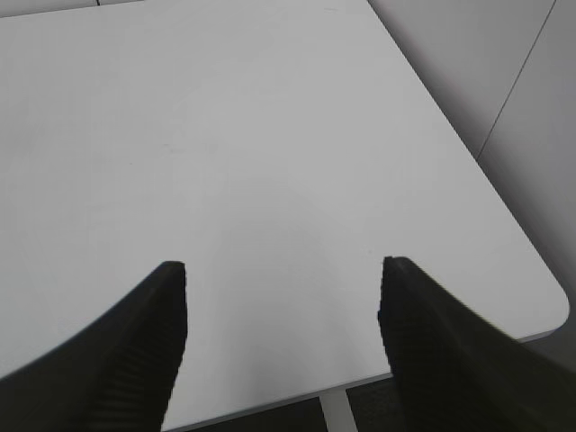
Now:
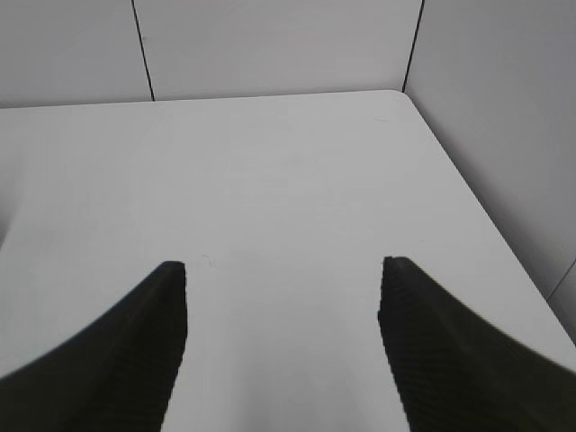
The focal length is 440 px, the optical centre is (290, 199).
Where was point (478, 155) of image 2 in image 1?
[423, 39]
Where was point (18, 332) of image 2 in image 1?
[4, 220]
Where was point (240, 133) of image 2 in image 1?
[195, 32]
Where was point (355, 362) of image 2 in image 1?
[309, 223]
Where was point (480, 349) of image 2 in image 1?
on the gripper
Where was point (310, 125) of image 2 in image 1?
[264, 21]
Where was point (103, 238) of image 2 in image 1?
[70, 136]
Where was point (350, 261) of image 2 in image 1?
[304, 143]
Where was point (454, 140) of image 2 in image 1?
[403, 28]
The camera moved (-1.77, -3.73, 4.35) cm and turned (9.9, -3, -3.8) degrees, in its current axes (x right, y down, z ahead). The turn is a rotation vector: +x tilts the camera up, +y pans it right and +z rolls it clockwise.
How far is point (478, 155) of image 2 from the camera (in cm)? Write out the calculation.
Match in image 1: (423, 39)
Lens distortion: small
Corrected for the turn = (423, 39) rotated by (-9.9, 3, 3.8) degrees = (450, 128)
Parallax in x = 450 - 478 = -28 px
Pixels from centre = 450 - 290 = 160 px
Depth = (focal length * move right - pixels from centre * move ahead) / parallax = (440 * (-1.77) - 160 * 4.35) / (-28) = (-778.8 - 696) / (-28) = -1474.8 / (-28) = 52.7 cm
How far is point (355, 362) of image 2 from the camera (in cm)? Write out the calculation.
Match in image 1: (309, 223)
Lens distortion: small
Corrected for the turn = (309, 223) rotated by (-9.9, 3, 3.8) degrees = (329, 303)
Parallax in y = 303 - 362 = -59 px
Pixels from centre = 303 - 199 = 104 px
Depth = (focal length * move down - pixels from centre * move ahead) / parallax = (440 * (-3.73) - 104 * 4.35) / (-59) = (-1641.2 - 452.4) / (-59) = -2093.6 / (-59) = 35.5 cm
